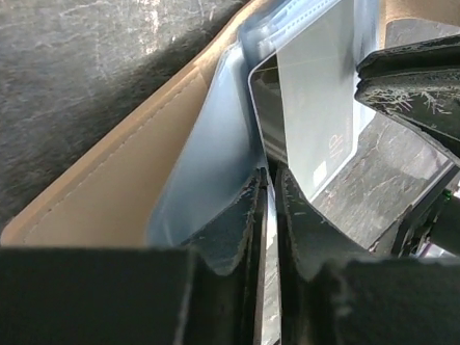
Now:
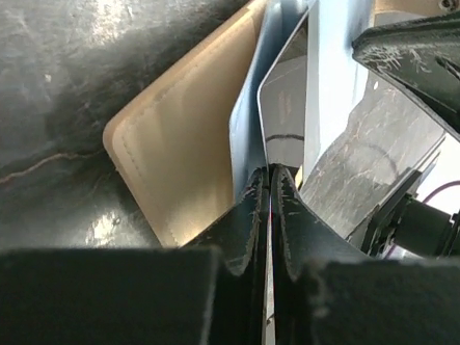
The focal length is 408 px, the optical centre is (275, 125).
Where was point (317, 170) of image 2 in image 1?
[326, 193]
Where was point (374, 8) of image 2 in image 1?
[385, 17]
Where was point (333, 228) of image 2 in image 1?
[354, 239]
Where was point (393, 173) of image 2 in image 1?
[427, 171]
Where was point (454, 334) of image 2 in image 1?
on the gripper
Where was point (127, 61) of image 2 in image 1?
[42, 149]
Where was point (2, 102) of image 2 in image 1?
out of view
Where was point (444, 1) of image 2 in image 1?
out of view
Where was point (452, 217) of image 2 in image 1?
out of view
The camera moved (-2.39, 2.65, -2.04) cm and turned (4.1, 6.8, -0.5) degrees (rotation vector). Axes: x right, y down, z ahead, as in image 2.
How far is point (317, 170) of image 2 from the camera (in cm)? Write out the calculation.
Match in image 1: (326, 193)
Lens distortion: small
Without the rotation = (326, 193) rotated by (-4.1, -6.8, 0.5) degrees = (277, 223)
Disparity in y = 223 - 170 = 53 px
Pixels from centre = 223 - 125 = 98 px
Depth = (focal length * move down - pixels from centre * move ahead) / disparity = (408 * 2.65 - 98 * (-2.04)) / 53 = (1081.2 - (-199.92)) / 53 = 1281.12 / 53 = 24.2 cm
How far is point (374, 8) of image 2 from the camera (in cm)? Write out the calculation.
Match in image 1: (385, 17)
Lens distortion: small
Without the rotation = (385, 17) rotated by (-4.1, -6.8, 0.5) degrees = (334, 51)
Disparity in y = 51 - 8 = 43 px
Pixels from centre = 51 - 125 = -74 px
Depth = (focal length * move down - pixels from centre * move ahead) / disparity = (408 * 2.65 - (-74) * (-2.04)) / 43 = (1081.2 - 150.96) / 43 = 930.24 / 43 = 21.6 cm
